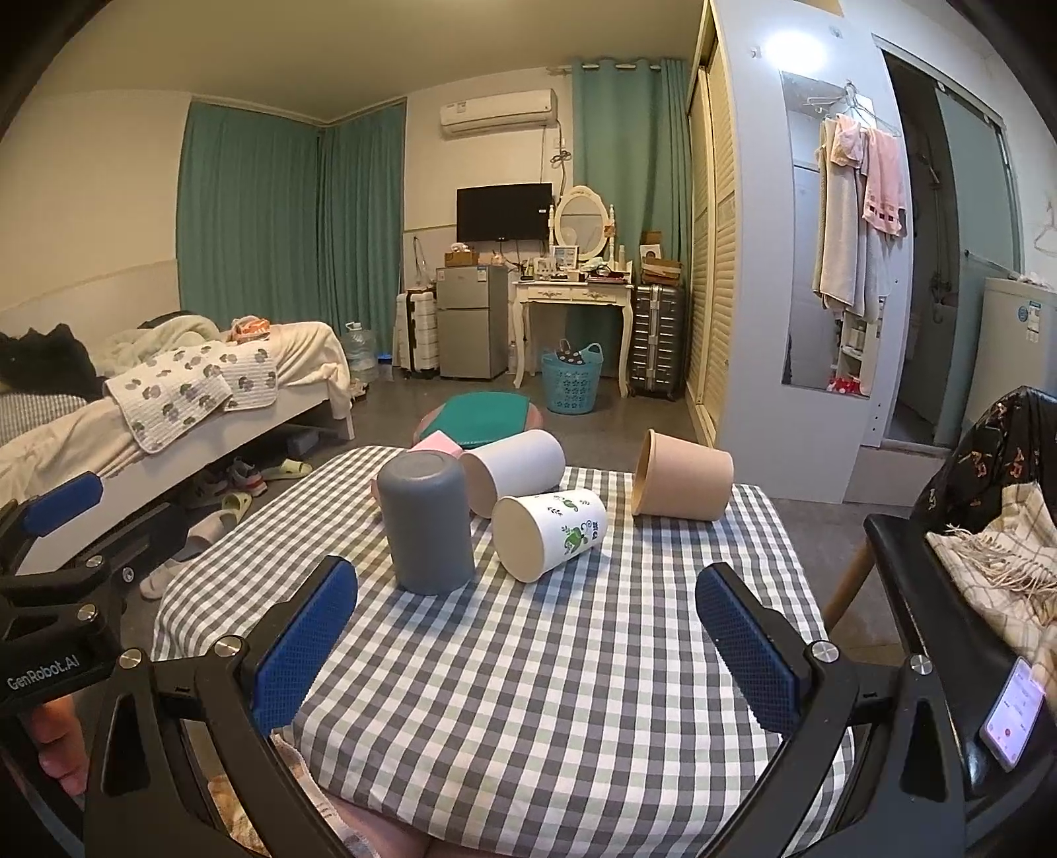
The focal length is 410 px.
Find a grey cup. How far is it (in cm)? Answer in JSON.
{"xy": [423, 501], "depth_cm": 27.4}
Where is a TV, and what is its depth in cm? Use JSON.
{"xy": [493, 212], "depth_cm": 263.7}
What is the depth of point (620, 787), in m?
0.154
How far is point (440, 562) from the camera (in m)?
0.297
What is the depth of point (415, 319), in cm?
277.0
